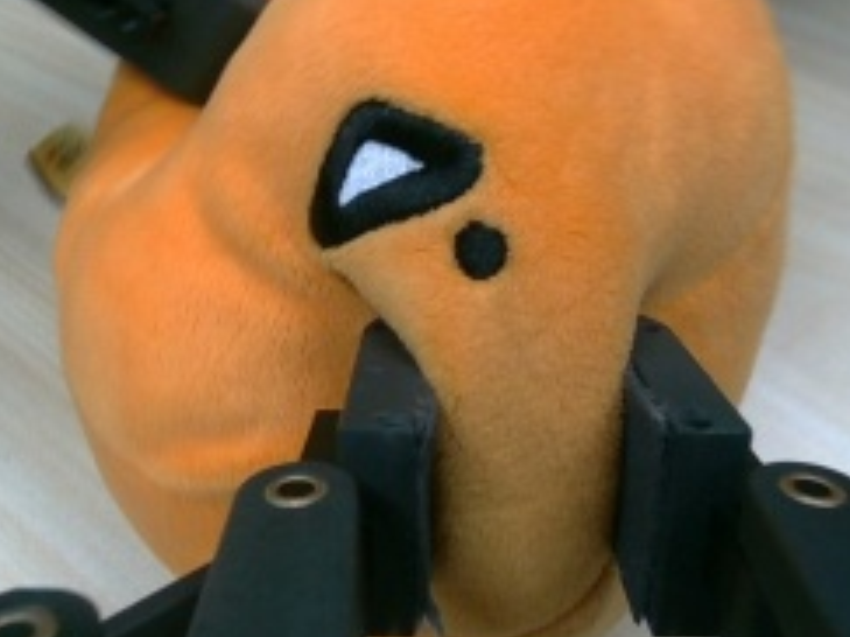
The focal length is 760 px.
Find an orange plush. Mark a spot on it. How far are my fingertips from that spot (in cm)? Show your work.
Where the fingertips would meet: at (506, 362), depth ≈ 11.2 cm
Orange plush: at (477, 162), depth ≈ 7.7 cm
Forward = object depth - fingertip depth = 7.7 - 11.2 = -3.5 cm
Right of the fingertips ≈ -0.6 cm
Down from the fingertips ≈ -2.2 cm
Total distance = √(forward² + right² + down²) = √((-3.5)² + (-0.6)² + (-2.2)²) = 4.2 cm
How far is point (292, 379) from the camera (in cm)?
8.7
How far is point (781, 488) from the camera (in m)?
0.068
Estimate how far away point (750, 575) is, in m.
0.069
